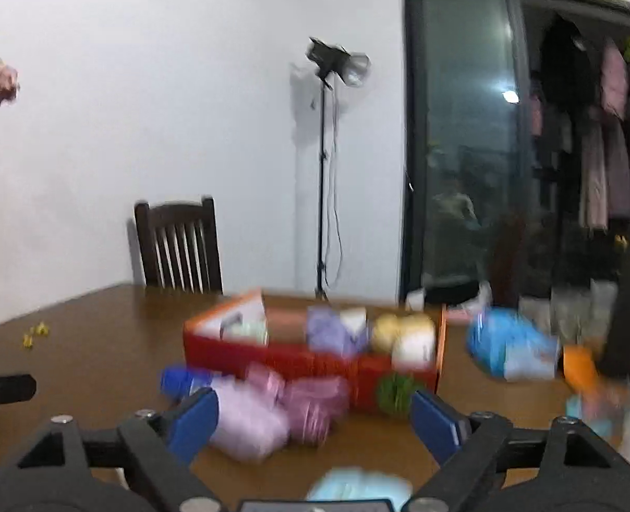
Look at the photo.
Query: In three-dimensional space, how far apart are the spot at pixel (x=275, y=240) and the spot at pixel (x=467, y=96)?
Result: 128 centimeters
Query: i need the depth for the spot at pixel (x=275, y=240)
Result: 196 centimeters
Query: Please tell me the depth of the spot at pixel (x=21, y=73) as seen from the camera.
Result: 64 centimeters
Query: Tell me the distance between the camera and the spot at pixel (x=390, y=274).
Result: 203 centimeters
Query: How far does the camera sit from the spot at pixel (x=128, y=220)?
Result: 105 centimeters
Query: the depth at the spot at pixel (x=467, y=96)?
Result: 185 centimeters
